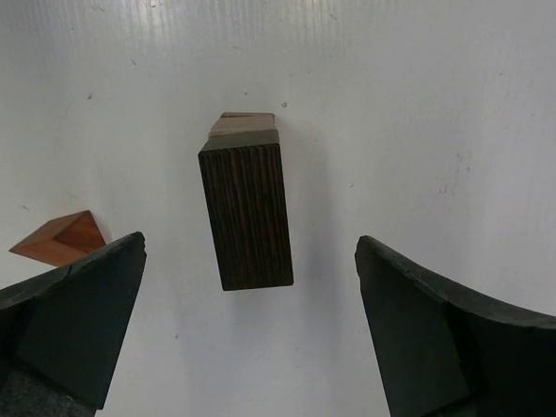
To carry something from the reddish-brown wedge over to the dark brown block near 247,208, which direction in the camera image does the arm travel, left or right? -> right
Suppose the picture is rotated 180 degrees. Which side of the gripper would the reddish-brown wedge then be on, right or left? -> right
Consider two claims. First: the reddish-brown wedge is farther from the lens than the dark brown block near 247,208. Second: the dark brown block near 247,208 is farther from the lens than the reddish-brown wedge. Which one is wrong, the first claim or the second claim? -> the second claim
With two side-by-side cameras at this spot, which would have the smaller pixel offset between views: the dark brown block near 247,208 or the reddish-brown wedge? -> the reddish-brown wedge
